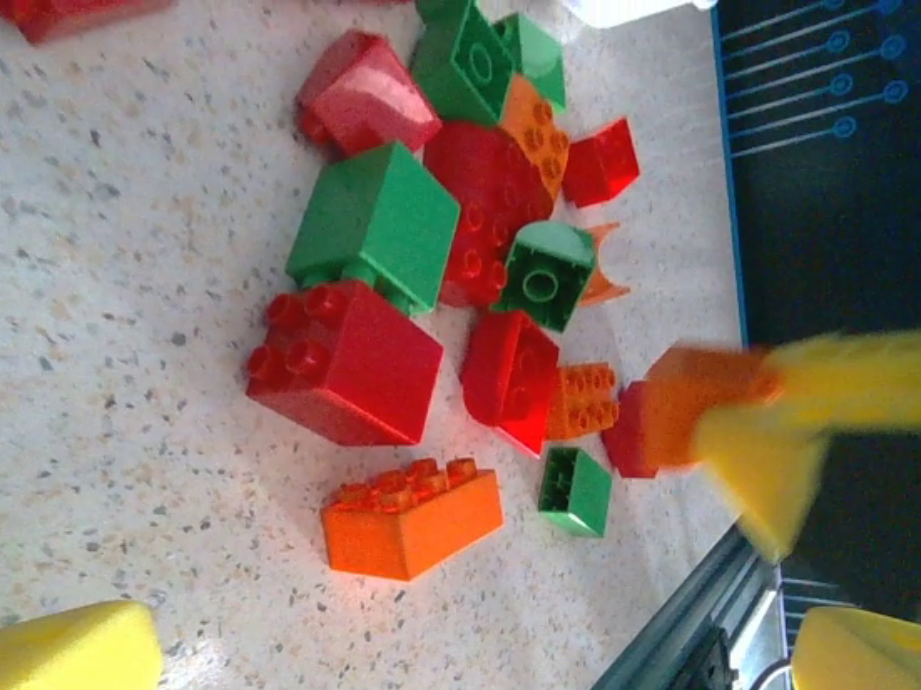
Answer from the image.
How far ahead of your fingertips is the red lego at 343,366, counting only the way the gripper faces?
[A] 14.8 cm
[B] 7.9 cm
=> [B] 7.9 cm
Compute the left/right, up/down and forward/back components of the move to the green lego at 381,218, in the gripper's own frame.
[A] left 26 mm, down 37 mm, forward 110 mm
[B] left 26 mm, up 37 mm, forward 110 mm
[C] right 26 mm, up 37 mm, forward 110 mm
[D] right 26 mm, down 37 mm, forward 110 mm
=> [B] left 26 mm, up 37 mm, forward 110 mm
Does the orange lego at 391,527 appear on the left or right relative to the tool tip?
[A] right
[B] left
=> [B] left
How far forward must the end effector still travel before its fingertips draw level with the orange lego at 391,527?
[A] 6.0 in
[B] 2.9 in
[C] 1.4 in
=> [B] 2.9 in
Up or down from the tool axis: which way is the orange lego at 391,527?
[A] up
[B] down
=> [B] down
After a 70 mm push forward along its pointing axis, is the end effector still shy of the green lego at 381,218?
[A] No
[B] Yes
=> [B] Yes
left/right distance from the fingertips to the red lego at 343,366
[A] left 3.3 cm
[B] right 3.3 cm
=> [A] left 3.3 cm
